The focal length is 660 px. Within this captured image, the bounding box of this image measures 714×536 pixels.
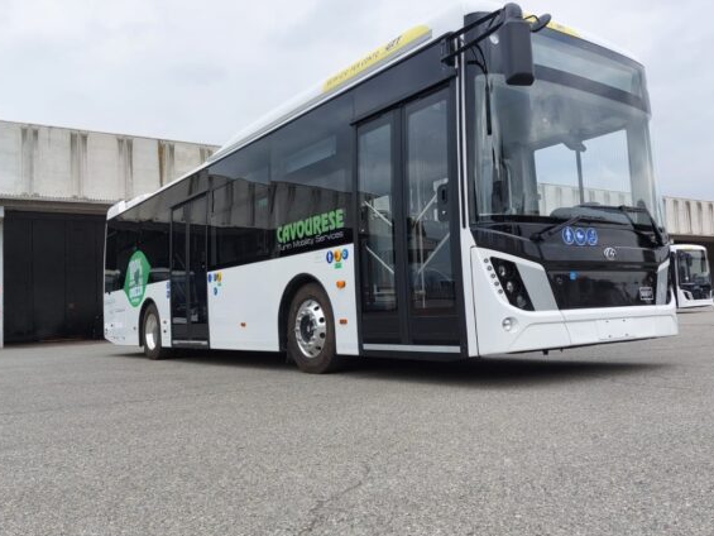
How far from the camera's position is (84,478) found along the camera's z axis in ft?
10.7

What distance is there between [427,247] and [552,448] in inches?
113

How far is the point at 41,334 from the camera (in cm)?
2997

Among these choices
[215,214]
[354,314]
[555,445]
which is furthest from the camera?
[215,214]

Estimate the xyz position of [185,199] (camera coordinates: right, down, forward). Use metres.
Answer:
(-2.79, -1.12, 10.79)

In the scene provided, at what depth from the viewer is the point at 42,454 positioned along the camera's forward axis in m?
3.84

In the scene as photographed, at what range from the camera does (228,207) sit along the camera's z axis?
9390 millimetres

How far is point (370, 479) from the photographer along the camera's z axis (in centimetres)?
300

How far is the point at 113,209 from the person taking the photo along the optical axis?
572 inches

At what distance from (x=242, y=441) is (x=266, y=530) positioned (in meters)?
1.58

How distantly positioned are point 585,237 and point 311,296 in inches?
122

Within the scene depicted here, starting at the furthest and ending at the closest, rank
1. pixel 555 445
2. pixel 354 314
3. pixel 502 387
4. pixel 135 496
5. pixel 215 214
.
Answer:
pixel 215 214, pixel 354 314, pixel 502 387, pixel 555 445, pixel 135 496

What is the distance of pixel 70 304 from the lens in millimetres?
30708

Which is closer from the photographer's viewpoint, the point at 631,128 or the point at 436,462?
the point at 436,462

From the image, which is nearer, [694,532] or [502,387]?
[694,532]

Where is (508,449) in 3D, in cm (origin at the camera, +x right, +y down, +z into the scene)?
(78, 94, 344)

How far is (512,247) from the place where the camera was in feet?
18.0

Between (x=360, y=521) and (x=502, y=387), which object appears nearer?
(x=360, y=521)

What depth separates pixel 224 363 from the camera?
10299 millimetres

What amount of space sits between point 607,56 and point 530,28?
1.81 meters

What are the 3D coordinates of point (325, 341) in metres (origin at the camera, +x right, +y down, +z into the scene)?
(-0.35, 0.81, 7.28)

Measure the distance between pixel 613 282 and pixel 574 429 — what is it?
257 centimetres

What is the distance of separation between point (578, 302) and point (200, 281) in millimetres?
6128
